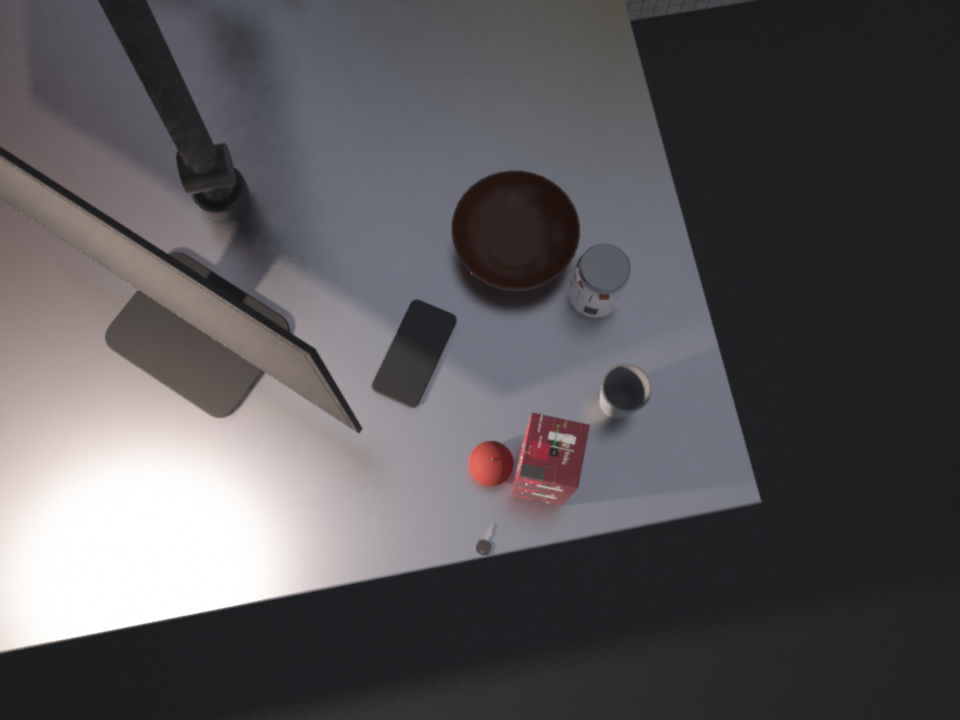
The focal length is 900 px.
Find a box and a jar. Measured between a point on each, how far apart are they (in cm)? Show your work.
Box: at (550, 459), depth ≈ 103.5 cm
Jar: at (599, 280), depth ≈ 118.1 cm
Offset in the image plane ≈ 23.2 cm
Depth offset = 118.1 - 103.5 = 14.6 cm
Distance = √(offset in the image plane² + depth offset²) = √(23.2² + 14.6²) = 27.4 cm
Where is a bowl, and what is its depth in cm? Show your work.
Pixel: (515, 230)
Edge pixels: (471, 186), (559, 274)
Apparent size = √((559 - 471)² + (274 - 186)²) = 124 px
Actual size ≈ 18.0 cm
Depth = focal length × actual size / apparent size = 900 × 18.0 / 124 = 130.6 cm
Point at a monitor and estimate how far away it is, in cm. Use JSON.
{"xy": [185, 295], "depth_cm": 91.7}
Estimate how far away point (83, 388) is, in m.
1.244
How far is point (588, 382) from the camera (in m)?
1.256
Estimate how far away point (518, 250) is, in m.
1.303
